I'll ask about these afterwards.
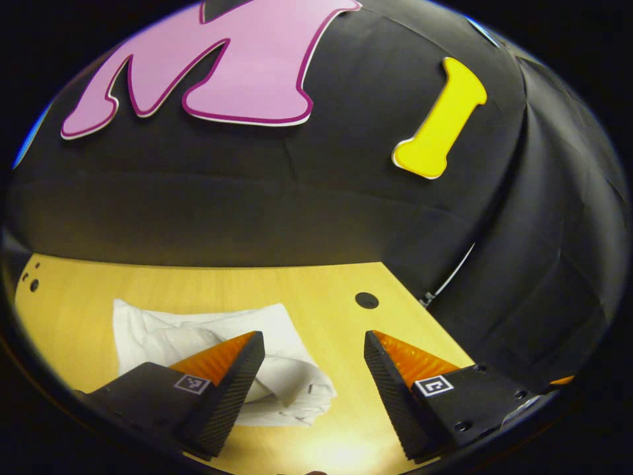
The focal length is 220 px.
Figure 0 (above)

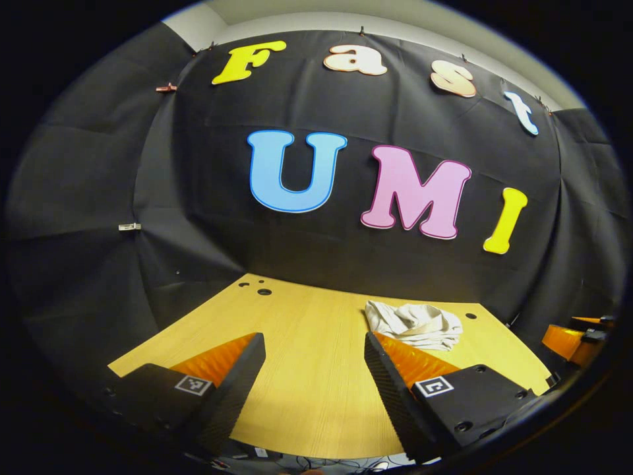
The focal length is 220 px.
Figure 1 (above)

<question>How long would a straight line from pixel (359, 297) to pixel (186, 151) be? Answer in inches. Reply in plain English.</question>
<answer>Just about 39.5 inches.</answer>
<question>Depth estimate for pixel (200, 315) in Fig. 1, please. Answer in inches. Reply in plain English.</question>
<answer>Depth: 21.1 inches.</answer>
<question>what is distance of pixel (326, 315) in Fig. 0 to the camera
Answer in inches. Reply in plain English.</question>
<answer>The depth is 14.9 inches.</answer>
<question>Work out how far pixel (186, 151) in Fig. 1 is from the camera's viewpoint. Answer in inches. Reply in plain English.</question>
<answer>27.3 inches, roughly.</answer>
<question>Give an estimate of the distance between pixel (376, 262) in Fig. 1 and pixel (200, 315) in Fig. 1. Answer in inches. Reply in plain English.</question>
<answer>~25.5 inches</answer>
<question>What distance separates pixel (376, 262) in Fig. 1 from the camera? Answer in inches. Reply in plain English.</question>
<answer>30.0 inches.</answer>
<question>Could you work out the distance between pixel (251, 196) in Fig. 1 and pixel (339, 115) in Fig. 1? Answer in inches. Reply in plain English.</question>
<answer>17.9 inches</answer>
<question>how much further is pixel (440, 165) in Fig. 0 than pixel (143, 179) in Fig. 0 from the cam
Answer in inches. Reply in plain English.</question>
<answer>by 4.9 inches</answer>
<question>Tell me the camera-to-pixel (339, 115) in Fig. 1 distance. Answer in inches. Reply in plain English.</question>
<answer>Estimated at 23.3 inches.</answer>
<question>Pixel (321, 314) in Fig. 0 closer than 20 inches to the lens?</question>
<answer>Yes</answer>
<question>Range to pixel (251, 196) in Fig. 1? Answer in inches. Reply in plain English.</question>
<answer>Roughly 29.1 inches.</answer>
